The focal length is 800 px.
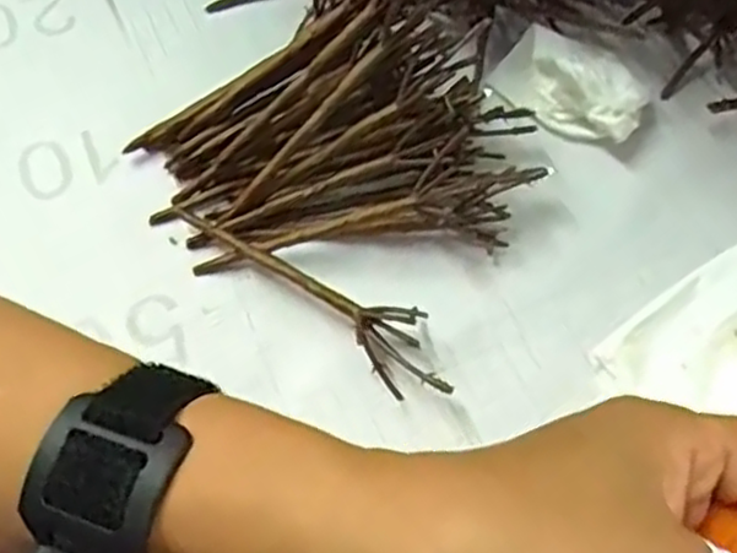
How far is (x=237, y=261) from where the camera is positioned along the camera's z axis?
340 millimetres

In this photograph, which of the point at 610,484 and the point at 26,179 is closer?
the point at 610,484

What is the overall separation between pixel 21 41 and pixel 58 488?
290 mm

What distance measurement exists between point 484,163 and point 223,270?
125 mm

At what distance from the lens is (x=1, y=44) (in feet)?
1.32

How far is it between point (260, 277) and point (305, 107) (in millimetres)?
75

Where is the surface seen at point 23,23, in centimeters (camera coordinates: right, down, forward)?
(-17.6, -12.9, 41.0)

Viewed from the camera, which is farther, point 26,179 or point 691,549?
point 26,179

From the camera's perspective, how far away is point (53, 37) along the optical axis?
1.346 ft

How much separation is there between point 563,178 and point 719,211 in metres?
0.07

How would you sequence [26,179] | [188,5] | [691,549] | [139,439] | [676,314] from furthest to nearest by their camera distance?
[188,5]
[26,179]
[676,314]
[139,439]
[691,549]

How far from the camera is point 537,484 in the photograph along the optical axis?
0.585ft

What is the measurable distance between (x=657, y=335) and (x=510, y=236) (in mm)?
74

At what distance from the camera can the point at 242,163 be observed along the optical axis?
353 millimetres

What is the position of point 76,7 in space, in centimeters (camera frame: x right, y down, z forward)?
(-15.5, -14.2, 42.5)

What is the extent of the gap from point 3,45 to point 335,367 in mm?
238

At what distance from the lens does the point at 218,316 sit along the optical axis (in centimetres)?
33.5

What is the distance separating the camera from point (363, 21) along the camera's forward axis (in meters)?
0.32

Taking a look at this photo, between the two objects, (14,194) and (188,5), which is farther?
(188,5)

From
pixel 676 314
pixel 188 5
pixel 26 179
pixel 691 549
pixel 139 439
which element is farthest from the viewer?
pixel 188 5

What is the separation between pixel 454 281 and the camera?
341 millimetres

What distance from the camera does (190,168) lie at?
361 millimetres

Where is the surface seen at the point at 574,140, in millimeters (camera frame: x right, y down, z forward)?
(97, -64, 381)
